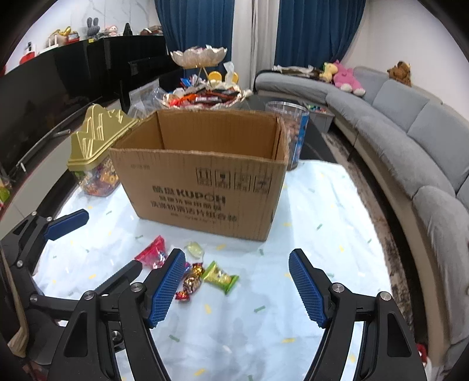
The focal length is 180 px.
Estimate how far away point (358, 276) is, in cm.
22.8
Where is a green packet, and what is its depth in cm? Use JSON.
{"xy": [214, 274], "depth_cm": 22.8}
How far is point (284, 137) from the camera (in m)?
0.211
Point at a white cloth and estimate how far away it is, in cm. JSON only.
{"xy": [228, 341], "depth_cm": 17.4}
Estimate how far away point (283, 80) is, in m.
1.496
